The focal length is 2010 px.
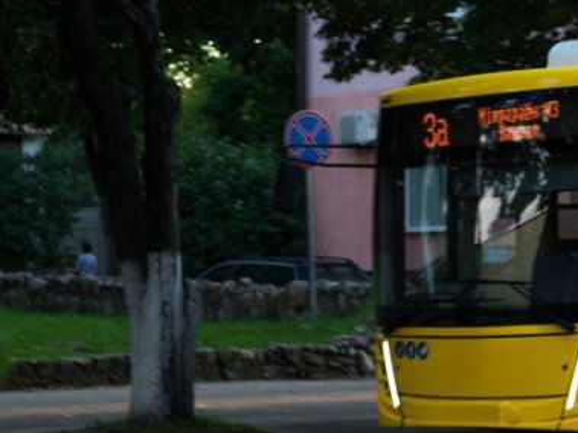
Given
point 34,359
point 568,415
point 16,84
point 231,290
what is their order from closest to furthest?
point 568,415 → point 16,84 → point 34,359 → point 231,290

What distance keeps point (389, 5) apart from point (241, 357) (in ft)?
20.7

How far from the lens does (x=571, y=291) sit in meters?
13.9

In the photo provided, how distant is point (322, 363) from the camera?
24334 millimetres

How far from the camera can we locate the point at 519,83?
47.4 ft

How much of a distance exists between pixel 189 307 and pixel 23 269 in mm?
25787

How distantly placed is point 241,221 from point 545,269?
3045 cm

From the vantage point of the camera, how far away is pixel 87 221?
51.8m

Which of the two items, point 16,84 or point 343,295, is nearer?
point 16,84

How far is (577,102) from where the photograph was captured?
46.2ft

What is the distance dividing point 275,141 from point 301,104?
20.7 metres

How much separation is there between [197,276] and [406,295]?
88.0 ft

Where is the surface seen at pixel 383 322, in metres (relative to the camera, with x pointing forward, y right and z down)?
(15.03, 0.70, 0.79)

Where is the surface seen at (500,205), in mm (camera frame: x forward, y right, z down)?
(14273, 1499, -81)

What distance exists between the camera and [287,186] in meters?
14.3

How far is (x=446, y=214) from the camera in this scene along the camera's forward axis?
1469 centimetres

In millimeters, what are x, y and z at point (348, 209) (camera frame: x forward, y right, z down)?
(48056, 1417, -164)

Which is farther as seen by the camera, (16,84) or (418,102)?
(16,84)

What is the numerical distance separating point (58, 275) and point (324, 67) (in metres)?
13.2

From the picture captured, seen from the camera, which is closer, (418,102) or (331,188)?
(418,102)

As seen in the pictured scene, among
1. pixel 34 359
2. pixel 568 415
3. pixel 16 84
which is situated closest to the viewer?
pixel 568 415

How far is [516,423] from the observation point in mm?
13982

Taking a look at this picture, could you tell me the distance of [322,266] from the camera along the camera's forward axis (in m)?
36.4
